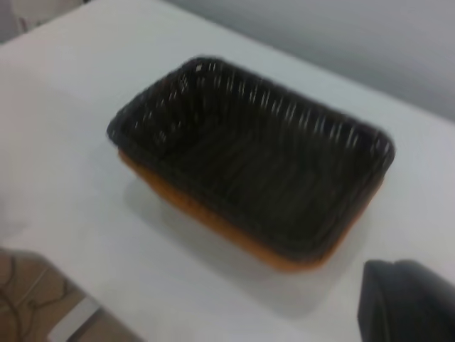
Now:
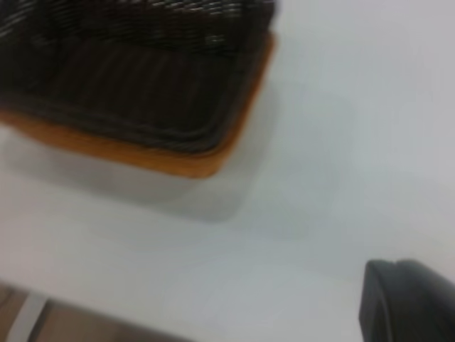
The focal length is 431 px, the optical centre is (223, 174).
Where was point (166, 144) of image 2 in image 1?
[268, 242]
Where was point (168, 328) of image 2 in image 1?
out of view
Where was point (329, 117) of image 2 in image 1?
[415, 258]
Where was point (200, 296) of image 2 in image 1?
out of view
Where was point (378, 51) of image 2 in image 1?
out of view
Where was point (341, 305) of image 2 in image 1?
out of view
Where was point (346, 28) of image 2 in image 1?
[452, 179]
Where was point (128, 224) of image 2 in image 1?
[205, 291]
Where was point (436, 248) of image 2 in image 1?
out of view
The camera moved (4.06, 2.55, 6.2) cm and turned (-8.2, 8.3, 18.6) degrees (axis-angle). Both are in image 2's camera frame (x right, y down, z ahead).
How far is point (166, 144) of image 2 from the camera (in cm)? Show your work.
Same point in image 1: (268, 242)
Lens distortion: small
Without the rotation = (268, 242) rotated by (8.2, -8.3, -18.6) degrees = (215, 173)
Disparity in x = 215 - 166 = 49 px
Pixels from centre = 215 - 223 = -8 px
Depth = (focal length * move right - pixels from centre * move ahead) / disparity = (431 * 4.06 - (-8) * 6.2) / 49 = (1749.86 - (-49.6)) / 49 = 1799.46 / 49 = 36.7 cm
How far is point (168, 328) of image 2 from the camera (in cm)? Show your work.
Same point in image 1: out of view, so can't triangulate
Estimated depth ~ 41.5 cm
